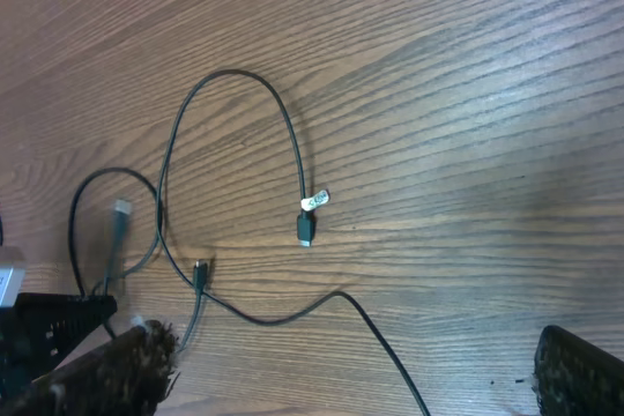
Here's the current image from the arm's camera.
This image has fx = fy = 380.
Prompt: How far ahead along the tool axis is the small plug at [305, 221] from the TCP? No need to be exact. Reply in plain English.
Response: The small plug at [305, 221]: 0.19 meters.

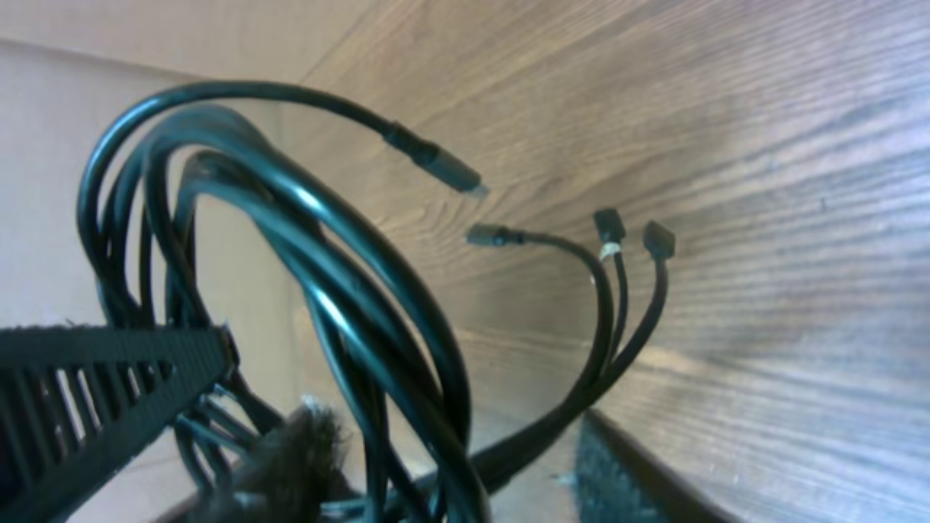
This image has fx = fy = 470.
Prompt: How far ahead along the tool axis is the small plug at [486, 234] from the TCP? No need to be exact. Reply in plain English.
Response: The small plug at [486, 234]: 0.32 meters.

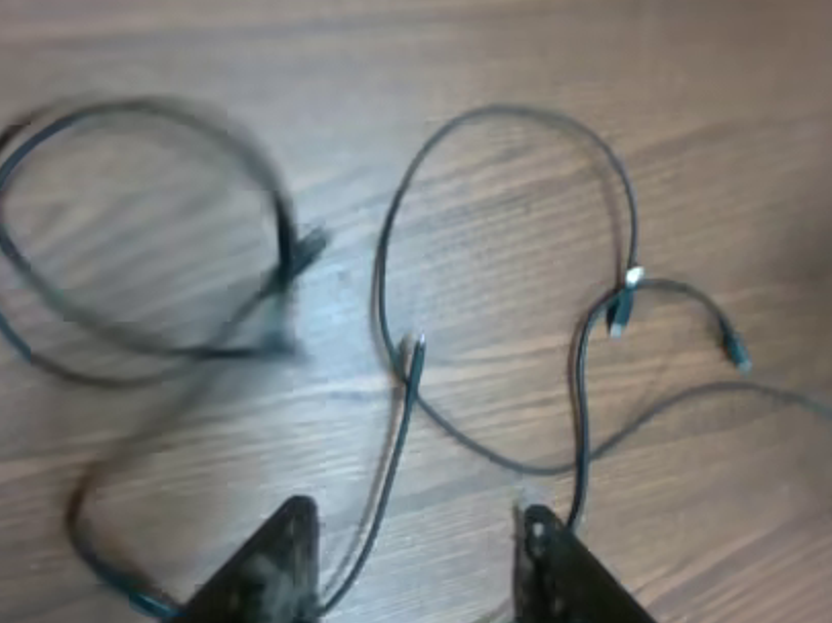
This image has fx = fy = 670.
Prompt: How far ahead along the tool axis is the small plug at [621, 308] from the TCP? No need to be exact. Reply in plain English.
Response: The small plug at [621, 308]: 0.31 meters.

